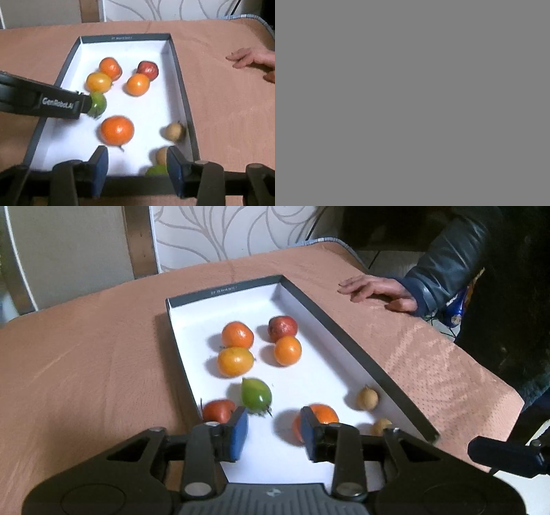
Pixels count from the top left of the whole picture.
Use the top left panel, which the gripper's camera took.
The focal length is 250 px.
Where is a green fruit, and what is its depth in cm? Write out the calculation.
Position in the image: (98, 105)
Endpoints: (95, 118), (99, 92)
Size in the image = √((99 − 95)² + (118 − 92)²) = 26 px
Real size ≈ 3.5 cm
Distance = focal length × real size / size in the image = 250 × 3.5 / 26 = 33.7 cm
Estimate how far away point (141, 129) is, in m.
0.316
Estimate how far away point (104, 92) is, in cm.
36.9
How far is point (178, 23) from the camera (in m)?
0.608
